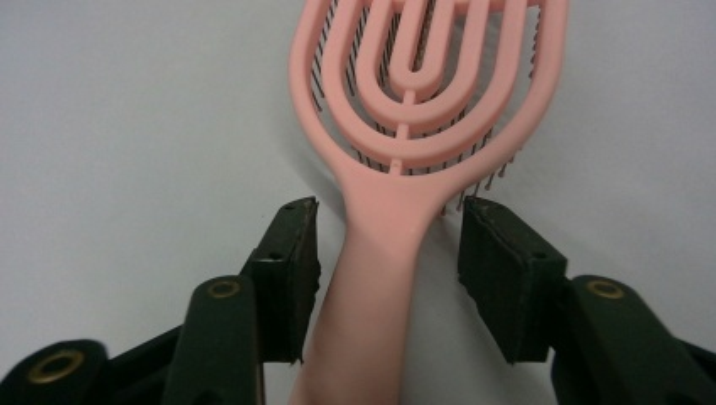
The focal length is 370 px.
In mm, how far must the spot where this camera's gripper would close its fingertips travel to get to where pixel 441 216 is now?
19

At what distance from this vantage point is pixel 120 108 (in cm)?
14.5

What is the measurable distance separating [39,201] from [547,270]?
0.167 m

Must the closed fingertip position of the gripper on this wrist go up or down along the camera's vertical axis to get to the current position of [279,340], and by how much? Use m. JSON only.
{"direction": "down", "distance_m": 0.020}

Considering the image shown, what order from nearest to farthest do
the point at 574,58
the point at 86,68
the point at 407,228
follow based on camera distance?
the point at 407,228
the point at 574,58
the point at 86,68

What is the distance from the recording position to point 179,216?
127mm

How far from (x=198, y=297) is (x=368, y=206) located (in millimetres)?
43

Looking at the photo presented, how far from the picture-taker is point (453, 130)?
0.313ft

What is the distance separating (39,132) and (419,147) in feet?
0.497

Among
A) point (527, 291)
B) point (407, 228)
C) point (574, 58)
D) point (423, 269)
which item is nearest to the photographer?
point (527, 291)

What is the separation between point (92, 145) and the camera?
0.141m

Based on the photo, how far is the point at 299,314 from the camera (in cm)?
7.4

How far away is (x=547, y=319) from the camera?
6.7cm

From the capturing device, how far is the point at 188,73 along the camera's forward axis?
0.148 m

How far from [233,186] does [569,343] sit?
10.8cm

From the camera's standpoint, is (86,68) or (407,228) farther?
(86,68)

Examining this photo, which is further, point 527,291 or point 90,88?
point 90,88

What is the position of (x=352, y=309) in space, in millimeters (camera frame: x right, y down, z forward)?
(-1, 26, 87)

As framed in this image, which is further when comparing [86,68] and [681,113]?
[86,68]

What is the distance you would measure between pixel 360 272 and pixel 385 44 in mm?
58

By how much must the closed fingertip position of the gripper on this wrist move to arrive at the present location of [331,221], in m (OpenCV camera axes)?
(-0.017, 0.000, 0.008)

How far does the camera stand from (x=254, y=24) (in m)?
0.154

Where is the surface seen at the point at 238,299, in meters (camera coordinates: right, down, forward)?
(-0.020, 0.017, 0.062)

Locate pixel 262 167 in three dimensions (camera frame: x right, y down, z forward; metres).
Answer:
(-0.034, -0.012, 0.130)

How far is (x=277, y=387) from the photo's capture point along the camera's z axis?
102mm

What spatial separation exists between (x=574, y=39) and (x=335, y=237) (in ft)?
0.379

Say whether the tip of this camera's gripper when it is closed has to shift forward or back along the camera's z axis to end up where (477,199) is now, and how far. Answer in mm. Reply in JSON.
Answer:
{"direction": "back", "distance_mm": 23}
